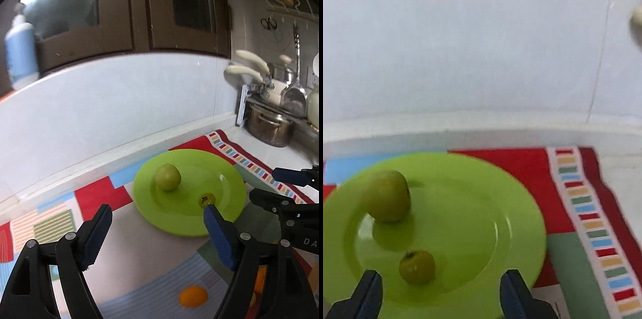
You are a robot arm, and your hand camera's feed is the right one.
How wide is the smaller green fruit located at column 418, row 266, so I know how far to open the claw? approx. 2.8 centimetres
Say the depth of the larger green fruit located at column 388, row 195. approx. 24.9 centimetres
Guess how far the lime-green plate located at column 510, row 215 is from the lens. approx. 26.5 centimetres
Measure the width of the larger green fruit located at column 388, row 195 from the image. approx. 4.6 centimetres
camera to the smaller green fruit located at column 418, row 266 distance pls approx. 21.0 centimetres
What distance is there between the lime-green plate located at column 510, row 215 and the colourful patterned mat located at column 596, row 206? approx. 11.5 centimetres
